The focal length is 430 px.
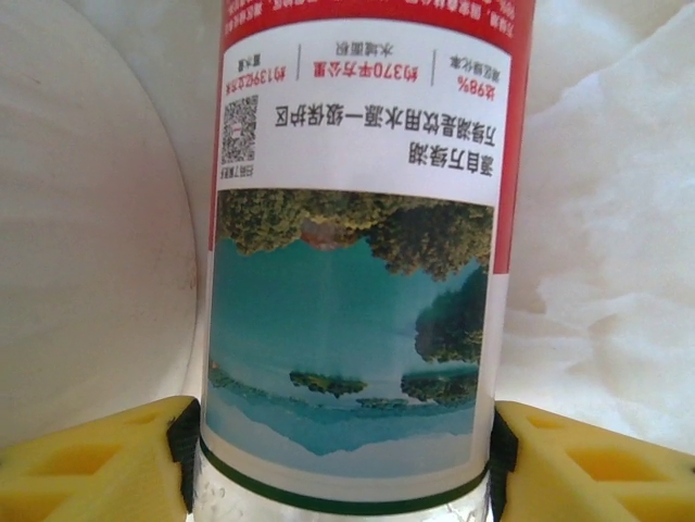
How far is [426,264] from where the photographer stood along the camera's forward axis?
0.210ft

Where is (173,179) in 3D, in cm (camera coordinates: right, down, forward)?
(-5.1, -2.6, 13.0)

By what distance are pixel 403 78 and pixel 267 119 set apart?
0.021 meters

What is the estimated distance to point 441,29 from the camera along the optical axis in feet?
0.203

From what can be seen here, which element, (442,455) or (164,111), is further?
(164,111)

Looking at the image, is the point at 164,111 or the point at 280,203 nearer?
the point at 280,203

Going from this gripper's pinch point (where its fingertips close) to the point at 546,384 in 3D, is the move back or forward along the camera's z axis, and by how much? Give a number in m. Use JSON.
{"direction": "forward", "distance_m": 0.023}

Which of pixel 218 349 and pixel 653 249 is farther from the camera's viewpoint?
pixel 653 249

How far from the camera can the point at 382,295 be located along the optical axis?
0.063 meters

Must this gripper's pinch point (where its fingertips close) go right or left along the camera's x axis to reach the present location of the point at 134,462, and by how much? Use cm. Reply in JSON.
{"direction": "left", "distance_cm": 3.3}

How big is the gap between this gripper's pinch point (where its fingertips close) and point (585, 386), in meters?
0.069

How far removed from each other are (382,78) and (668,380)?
0.361ft

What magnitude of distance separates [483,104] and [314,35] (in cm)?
2.8

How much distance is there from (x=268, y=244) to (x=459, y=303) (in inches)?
1.22

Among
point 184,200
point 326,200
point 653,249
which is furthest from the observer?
point 184,200

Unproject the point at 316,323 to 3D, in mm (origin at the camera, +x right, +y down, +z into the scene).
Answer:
(-4, 9, 64)

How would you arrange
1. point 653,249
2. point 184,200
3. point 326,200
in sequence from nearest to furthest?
point 326,200, point 653,249, point 184,200

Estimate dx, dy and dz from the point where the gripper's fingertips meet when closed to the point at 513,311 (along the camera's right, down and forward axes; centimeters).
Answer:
(4.7, -2.1, 2.4)

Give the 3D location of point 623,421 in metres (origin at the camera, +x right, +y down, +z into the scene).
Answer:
(0.076, 0.042, 0.113)

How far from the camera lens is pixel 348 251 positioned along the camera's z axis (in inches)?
2.45

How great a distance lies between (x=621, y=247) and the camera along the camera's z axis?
0.366 ft

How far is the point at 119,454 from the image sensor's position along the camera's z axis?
66 mm

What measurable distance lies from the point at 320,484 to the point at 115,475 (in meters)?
0.030

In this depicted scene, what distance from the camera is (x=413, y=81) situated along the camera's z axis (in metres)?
0.062

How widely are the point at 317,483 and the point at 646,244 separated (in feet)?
0.337

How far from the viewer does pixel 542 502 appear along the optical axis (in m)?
0.071

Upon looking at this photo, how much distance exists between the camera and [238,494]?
0.071 metres
